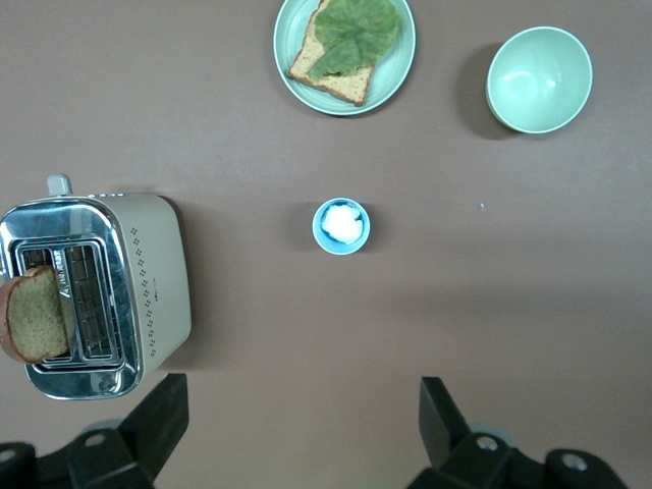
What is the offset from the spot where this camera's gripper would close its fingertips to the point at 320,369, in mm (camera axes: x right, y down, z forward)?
(-4, 137, 489)

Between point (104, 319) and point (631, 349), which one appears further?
point (631, 349)

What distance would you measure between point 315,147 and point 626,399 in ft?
2.104

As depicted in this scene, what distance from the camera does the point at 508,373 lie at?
2.090 ft

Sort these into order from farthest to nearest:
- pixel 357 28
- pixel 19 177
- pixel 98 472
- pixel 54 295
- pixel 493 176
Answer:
pixel 19 177 > pixel 493 176 > pixel 357 28 > pixel 54 295 > pixel 98 472

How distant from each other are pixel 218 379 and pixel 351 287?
0.277m

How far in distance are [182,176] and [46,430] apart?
1.708ft

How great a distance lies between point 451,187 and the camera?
0.599 metres

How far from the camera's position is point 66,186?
504 mm

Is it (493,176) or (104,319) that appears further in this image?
(493,176)

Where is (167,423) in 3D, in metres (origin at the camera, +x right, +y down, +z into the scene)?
(-0.055, 0.059, 0.133)

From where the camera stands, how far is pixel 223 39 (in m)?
0.583

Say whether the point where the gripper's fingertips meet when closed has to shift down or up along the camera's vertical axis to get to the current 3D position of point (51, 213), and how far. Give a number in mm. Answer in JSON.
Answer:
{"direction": "up", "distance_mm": 103}

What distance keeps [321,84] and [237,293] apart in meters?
0.347

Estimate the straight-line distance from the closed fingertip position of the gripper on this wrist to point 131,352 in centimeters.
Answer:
39.4

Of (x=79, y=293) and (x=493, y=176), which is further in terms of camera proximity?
(x=493, y=176)

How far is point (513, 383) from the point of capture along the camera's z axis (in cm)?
63.9

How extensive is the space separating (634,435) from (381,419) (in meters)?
0.411

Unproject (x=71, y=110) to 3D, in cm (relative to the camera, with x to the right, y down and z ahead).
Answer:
(-40.1, -21.6, 61.0)

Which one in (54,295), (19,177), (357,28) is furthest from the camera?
(19,177)

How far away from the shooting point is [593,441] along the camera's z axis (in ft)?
2.123

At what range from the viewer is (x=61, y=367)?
1.592 ft

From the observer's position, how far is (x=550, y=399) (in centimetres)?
64.0

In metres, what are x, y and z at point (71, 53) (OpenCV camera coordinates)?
(-0.393, -0.298, 0.597)

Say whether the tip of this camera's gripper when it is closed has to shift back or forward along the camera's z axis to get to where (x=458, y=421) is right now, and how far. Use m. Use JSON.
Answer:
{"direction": "back", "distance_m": 0.048}

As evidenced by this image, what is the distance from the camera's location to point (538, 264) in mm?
608

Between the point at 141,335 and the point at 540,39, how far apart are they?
2.125 ft
